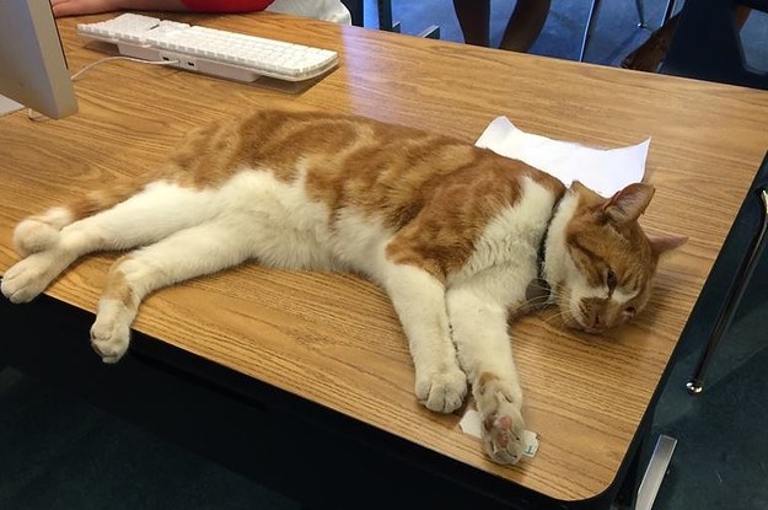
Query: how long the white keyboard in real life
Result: 0.38 meters
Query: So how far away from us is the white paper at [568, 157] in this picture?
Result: 1.39 meters
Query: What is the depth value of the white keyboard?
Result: 1.60 meters
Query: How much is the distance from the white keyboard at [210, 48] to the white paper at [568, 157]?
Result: 0.57 meters
